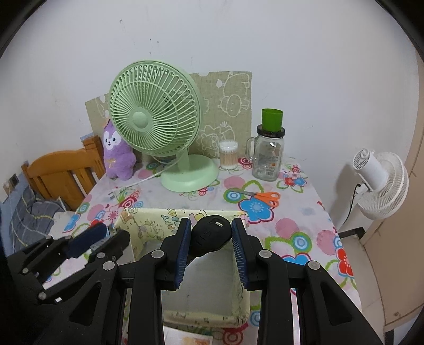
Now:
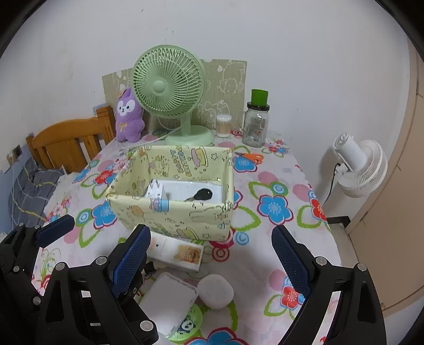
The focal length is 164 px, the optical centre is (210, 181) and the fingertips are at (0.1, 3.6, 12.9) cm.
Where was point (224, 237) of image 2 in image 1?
[236, 327]
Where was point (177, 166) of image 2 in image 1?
[174, 232]
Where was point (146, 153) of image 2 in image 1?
[132, 217]
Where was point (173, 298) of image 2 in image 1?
out of view
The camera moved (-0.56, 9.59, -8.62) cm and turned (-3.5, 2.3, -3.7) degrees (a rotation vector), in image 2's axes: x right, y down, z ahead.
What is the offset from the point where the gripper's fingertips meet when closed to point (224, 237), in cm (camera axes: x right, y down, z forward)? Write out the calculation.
Same point in image 1: (236, 327)
Lens distortion: too large to triangulate
Depth ≈ 24.9 cm
Right of the camera ≈ 2.1 cm
Down from the camera ≈ 8.8 cm
Offset = (right, down, depth) − fingertips = (2.1, 8.8, 24.9) − (0.1, 3.6, 12.9) = (2.0, 5.2, 12.0) cm
Would closing now pinch that exact spot? no
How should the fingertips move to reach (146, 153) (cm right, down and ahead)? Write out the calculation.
Same point in image 1: (132, 217)
Lens distortion: too large to triangulate
Depth ≈ 33.3 cm
Right of the camera ≈ -14.0 cm
Down from the camera ≈ -6.1 cm
Offset = (right, down, depth) − fingertips = (-14.0, -6.1, 33.3) − (0.1, 3.6, 12.9) = (-14.1, -9.7, 20.4) cm
Would closing now pinch that exact spot? no
